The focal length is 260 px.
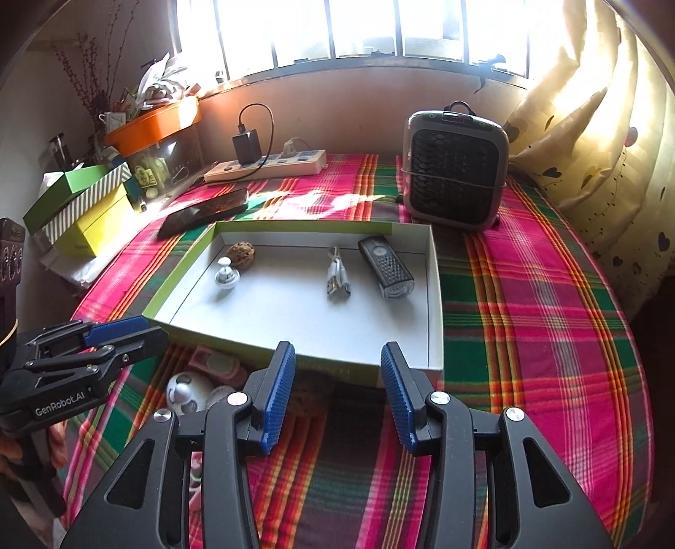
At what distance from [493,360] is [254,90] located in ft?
2.209

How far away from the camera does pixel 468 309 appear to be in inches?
7.92

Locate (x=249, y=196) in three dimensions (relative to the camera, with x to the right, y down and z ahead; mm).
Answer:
(-142, -143, 395)

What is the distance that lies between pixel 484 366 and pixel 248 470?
7.10 inches

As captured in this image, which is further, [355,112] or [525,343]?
[355,112]

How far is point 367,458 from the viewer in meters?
0.132

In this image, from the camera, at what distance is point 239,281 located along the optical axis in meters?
0.251

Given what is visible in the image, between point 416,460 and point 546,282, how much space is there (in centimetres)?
22.1

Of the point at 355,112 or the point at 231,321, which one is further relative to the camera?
the point at 355,112

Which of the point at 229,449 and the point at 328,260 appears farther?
the point at 328,260

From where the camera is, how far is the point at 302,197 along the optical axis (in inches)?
14.42

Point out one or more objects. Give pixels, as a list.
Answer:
- tray (434, 295)

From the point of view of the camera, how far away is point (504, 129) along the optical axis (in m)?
0.347

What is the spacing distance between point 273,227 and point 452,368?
21.8 cm

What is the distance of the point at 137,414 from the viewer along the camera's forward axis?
15.2cm

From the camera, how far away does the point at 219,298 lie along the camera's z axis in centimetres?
23.6

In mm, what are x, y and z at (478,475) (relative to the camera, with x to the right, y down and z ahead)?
(89, 120, 110)

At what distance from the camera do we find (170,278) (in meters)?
0.216
